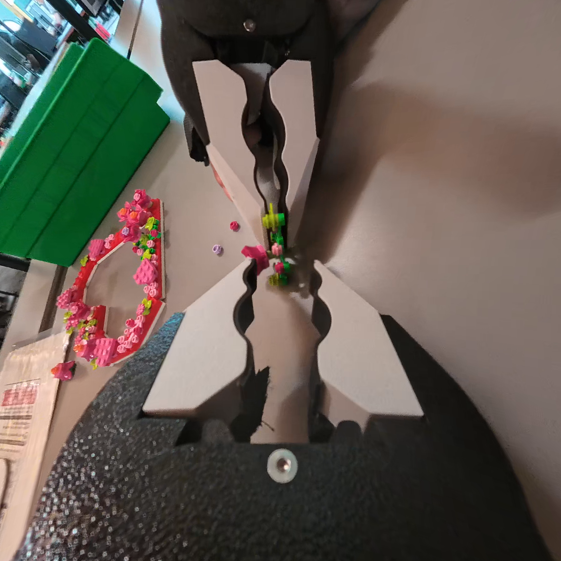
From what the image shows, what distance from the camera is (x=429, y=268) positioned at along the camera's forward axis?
12.8 centimetres

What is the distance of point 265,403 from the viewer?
14.8 centimetres

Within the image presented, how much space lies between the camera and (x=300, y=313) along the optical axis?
0.517ft

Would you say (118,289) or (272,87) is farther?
(118,289)

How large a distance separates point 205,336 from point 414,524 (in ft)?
0.22

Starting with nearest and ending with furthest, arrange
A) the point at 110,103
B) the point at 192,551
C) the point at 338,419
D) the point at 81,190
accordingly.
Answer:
the point at 192,551, the point at 338,419, the point at 110,103, the point at 81,190

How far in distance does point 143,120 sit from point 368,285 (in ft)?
1.22

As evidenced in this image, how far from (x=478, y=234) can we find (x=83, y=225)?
1.470ft

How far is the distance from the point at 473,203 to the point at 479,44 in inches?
4.25

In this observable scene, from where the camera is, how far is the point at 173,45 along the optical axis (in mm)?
134

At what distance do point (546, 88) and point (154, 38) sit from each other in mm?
793

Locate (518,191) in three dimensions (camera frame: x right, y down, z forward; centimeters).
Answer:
(11.0, -4.0, 12.0)

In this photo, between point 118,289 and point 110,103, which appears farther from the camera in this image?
point 110,103

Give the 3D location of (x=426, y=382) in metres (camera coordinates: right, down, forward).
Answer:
(0.040, 0.028, 0.069)

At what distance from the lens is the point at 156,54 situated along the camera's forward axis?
0.56 meters

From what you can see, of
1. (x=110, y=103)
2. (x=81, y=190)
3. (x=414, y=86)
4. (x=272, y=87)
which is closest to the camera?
(x=272, y=87)

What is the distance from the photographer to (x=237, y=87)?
0.14m

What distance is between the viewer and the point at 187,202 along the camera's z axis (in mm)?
272

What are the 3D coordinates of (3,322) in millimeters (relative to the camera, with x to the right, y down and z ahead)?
(-3282, 515, 3005)

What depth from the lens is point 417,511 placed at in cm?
4.3

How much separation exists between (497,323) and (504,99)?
0.12 metres

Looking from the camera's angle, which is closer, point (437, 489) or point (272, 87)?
point (437, 489)

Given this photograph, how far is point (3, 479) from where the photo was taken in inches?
10.61
